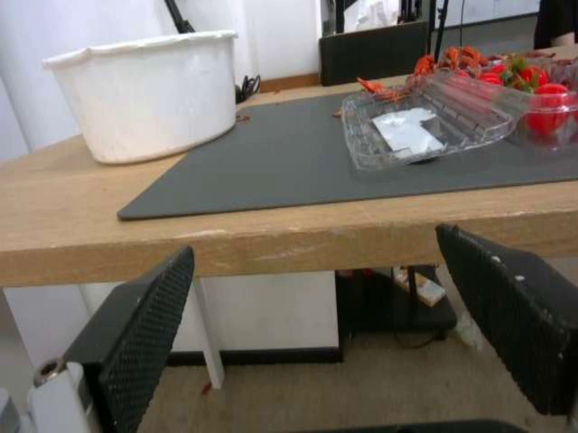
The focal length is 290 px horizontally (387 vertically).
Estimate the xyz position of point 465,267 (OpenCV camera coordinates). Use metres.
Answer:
(0.061, 0.012, 0.100)

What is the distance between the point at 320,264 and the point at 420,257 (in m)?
0.06

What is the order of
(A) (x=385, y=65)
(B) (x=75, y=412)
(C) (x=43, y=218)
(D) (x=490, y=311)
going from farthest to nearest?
(A) (x=385, y=65) → (C) (x=43, y=218) → (D) (x=490, y=311) → (B) (x=75, y=412)

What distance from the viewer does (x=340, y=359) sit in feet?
3.38

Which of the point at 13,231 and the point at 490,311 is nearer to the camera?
the point at 490,311

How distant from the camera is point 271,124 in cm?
39.9

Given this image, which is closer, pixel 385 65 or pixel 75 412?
pixel 75 412

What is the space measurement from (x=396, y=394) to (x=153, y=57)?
0.95 m

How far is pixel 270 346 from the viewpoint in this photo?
3.423 feet

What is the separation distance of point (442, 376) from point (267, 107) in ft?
2.82

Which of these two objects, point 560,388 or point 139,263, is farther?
point 139,263

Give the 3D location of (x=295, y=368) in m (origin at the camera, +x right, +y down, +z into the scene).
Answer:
(0.027, 0.388, 1.033)

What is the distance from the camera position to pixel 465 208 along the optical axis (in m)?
0.16

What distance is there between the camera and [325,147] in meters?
0.28

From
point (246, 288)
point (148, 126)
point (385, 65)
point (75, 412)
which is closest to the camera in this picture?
point (75, 412)

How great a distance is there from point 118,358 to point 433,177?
0.619ft

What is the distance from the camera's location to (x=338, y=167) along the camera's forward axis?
0.23m

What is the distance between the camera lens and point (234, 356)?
1.06 metres

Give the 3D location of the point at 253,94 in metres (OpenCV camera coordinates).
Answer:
(-0.089, -0.242, 0.746)

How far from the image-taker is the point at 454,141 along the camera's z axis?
0.22 metres

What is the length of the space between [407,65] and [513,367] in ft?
2.19

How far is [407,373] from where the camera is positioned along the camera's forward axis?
0.97 meters

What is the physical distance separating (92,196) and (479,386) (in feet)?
3.55
